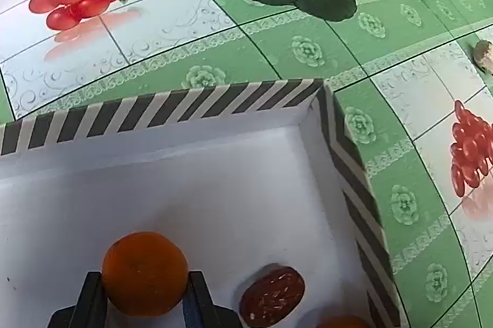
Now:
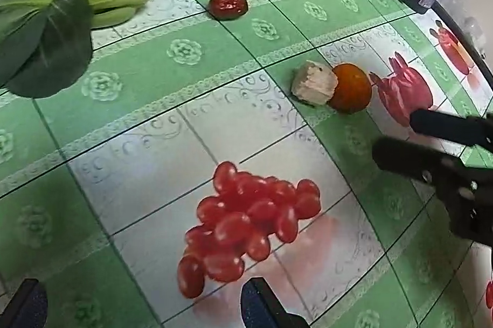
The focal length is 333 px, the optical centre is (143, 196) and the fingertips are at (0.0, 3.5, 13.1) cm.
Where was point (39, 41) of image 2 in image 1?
out of view
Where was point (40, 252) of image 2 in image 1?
[369, 148]
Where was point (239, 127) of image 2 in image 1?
[456, 78]
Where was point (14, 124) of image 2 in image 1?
[316, 36]
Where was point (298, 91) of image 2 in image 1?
[481, 60]
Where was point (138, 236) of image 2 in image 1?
[427, 145]
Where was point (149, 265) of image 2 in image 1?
[436, 168]
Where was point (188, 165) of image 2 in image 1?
[440, 98]
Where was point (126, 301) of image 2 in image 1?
[429, 196]
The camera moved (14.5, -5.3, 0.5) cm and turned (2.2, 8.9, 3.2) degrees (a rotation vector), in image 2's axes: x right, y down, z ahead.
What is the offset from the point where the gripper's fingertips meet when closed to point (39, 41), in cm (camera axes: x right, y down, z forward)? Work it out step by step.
In image 1: out of view, so can't triangulate
Depth by eye ≈ 16.7 cm
Right of the camera ≈ -5.9 cm
Down from the camera ≈ -8.7 cm
From the fingertips = (right, down, depth) - fingertips = (-5.9, -8.7, 16.7) - (0.0, 3.5, 13.1) = (-5.9, -12.2, 3.6) cm
Is that point where the fingertips would close? no
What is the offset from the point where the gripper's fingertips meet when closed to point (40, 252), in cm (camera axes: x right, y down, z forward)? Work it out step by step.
In image 1: (369, 148)
Lens distortion: too large to triangulate
Depth by eye ≈ 15.7 cm
Right of the camera ≈ -5.1 cm
Down from the camera ≈ 2.8 cm
From the fingertips = (right, down, depth) - fingertips = (-5.1, 2.8, 15.7) - (0.0, 3.5, 13.1) = (-5.1, -0.7, 2.6) cm
Is that point where the fingertips would close? no
